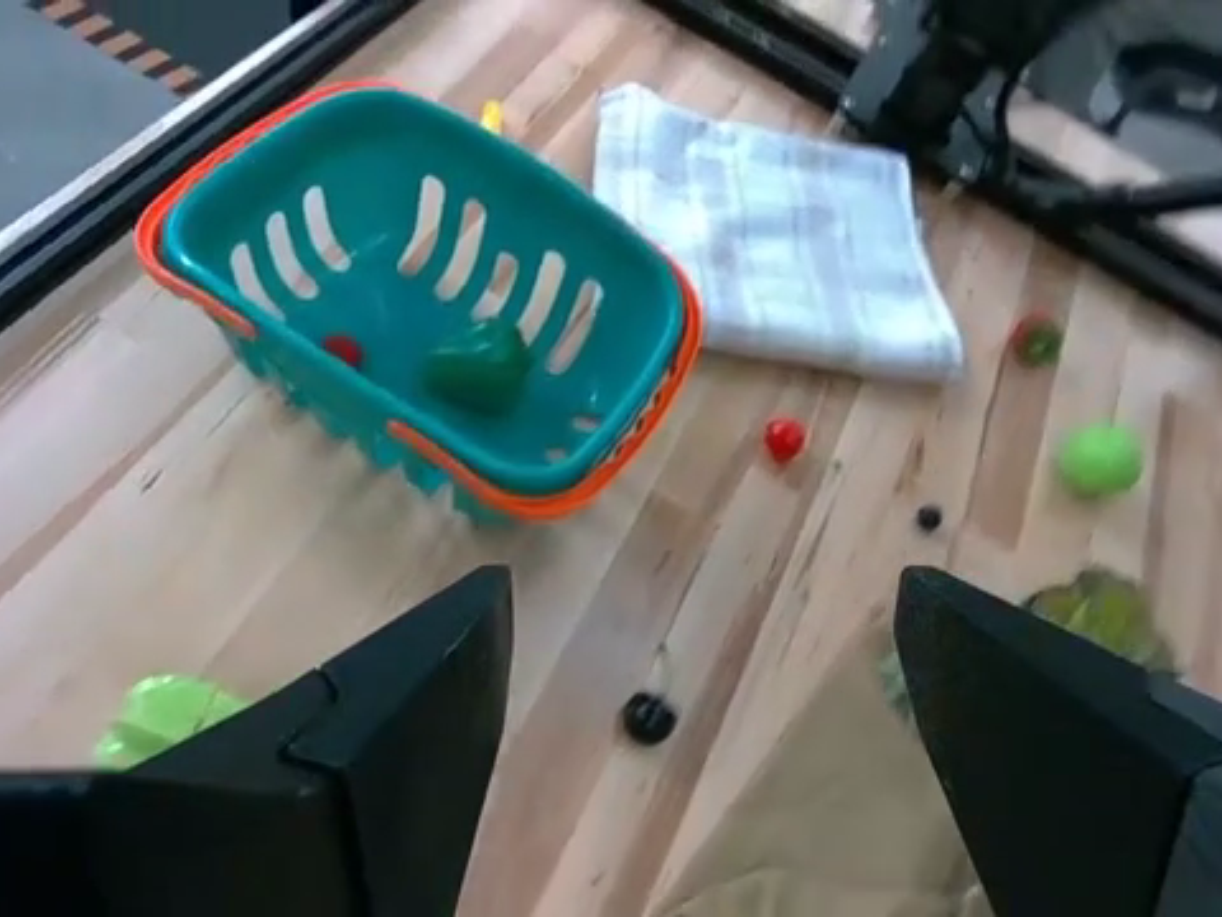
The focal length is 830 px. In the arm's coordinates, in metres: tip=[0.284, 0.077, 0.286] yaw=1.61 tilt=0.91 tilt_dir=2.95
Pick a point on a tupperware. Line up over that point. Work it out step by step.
Tupperware: at (235, 230)
Where the gripper would land: (483, 840)
Error right in the image ~ -0.151 m
Error up in the image ~ 0.260 m
Image right, in the arm's axes = (cos(yaw), sin(yaw)) = (cos(1.61), sin(1.61)) = (-0.039, 0.999)
Image up, in the arm's axes = (-sin(yaw), cos(yaw)) = (-0.999, -0.039)
Move = error right * image right + error up * image up = -0.151 * (-0.039, 0.999) + 0.260 * (-0.999, -0.039) = (-0.254, -0.161) m
Target = tip + move = (0.284, 0.077) + (-0.254, -0.161) = (0.030, -0.084) m
Distance to move = sqrt((-0.254)**2 + (-0.161)**2) = 0.301 m
Already lined up (within 0.02 m)? 0.301 >= 0.02, so no
